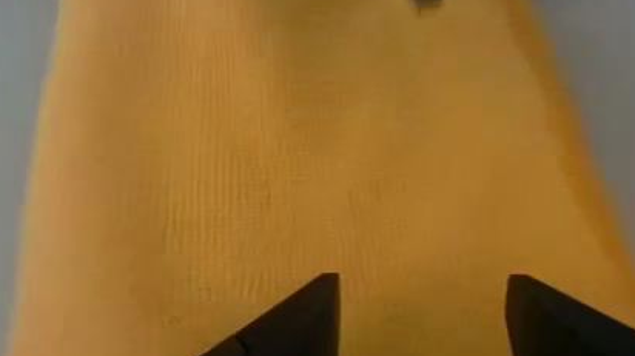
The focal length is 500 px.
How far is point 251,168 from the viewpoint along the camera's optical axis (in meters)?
0.14

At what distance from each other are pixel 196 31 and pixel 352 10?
51 millimetres

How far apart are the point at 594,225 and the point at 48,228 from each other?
0.14 metres

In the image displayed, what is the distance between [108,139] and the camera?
14.6cm

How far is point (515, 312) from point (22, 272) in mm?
116

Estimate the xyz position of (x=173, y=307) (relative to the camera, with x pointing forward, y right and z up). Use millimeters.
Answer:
(123, -34, -31)

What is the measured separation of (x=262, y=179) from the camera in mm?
141

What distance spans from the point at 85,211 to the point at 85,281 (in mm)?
19

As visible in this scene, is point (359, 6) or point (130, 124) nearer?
point (130, 124)

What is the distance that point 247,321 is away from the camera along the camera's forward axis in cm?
12.2

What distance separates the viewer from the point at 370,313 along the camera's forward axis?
12.1 cm

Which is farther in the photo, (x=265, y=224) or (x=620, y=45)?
(x=620, y=45)

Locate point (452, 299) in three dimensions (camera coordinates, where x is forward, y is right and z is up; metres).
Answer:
(0.121, 0.034, -0.031)

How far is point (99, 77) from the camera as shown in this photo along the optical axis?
15.7cm

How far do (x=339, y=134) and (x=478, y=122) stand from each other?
4.3 cm

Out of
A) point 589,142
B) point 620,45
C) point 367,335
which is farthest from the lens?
point 620,45

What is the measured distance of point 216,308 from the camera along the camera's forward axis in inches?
4.85

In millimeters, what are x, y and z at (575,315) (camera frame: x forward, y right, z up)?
(76, 43, -23)

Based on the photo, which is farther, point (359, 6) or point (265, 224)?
point (359, 6)

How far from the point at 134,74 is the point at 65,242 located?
0.05 m

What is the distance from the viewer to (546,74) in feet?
0.52

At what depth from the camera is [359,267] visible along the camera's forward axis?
127mm

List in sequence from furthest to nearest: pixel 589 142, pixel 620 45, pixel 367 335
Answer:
pixel 620 45 → pixel 589 142 → pixel 367 335
